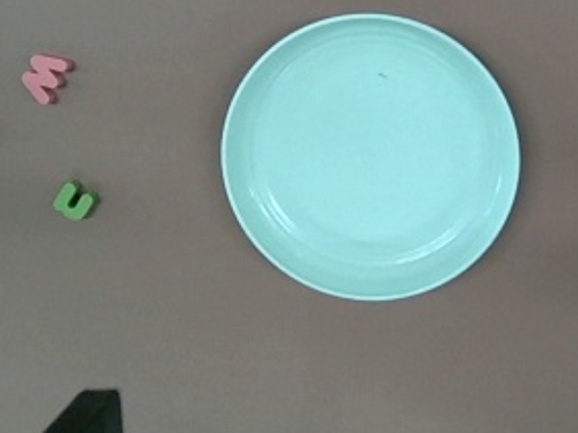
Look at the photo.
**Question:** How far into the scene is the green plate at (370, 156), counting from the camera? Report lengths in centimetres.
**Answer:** 54.3 cm.

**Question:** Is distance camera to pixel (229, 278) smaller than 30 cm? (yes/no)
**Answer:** No.

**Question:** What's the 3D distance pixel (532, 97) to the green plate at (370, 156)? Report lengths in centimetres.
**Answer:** 11.7 cm.

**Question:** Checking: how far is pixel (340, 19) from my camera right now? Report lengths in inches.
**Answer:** 19.5 in.

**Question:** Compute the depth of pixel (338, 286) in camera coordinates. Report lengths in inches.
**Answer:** 22.4 in.

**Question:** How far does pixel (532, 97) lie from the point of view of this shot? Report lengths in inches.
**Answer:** 20.1 in.

